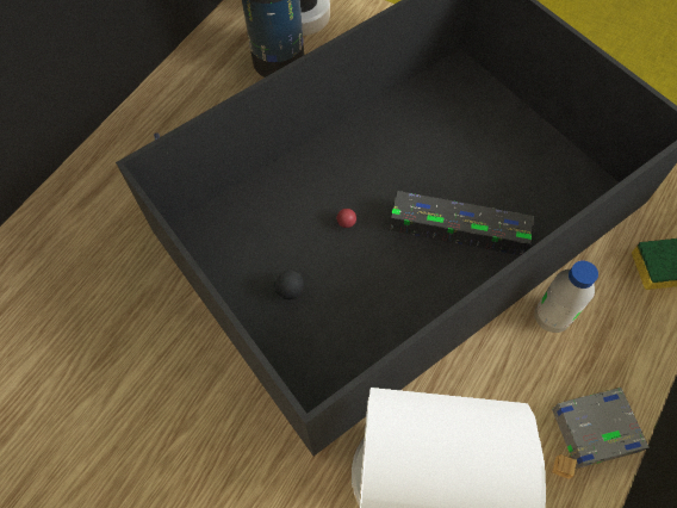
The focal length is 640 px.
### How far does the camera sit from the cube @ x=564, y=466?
74.9 centimetres

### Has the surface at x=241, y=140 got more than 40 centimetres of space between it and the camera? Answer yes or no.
yes

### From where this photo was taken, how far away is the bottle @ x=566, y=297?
76.6 centimetres

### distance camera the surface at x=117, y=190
96.4 centimetres

